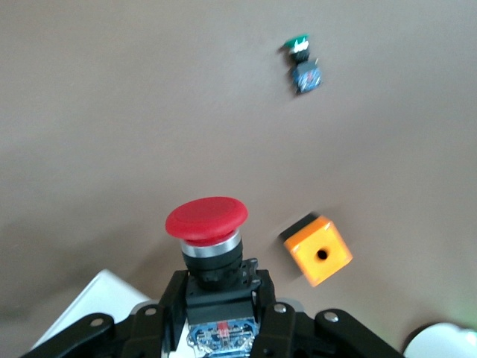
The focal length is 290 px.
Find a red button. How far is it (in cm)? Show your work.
Position in the image: (204, 221)
Edge pixels: (167, 231), (246, 211)
Size in the image = √((246 - 167)² + (231 - 211)²) = 81 px
Actual size ≈ 4.0 cm
Distance from the camera = focal length × actual size / size in the image = 290 × 4.0 / 81 = 14.3 cm
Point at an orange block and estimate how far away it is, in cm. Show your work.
Position in the image: (315, 244)
Edge pixels: (300, 221), (334, 272)
Size in the image = √((334 - 300)² + (272 - 221)²) = 61 px
Actual size ≈ 9.7 cm
Distance from the camera = focal length × actual size / size in the image = 290 × 9.7 / 61 = 46.1 cm
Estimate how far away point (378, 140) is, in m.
0.497
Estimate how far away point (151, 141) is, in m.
0.431
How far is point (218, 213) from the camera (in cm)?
14.3
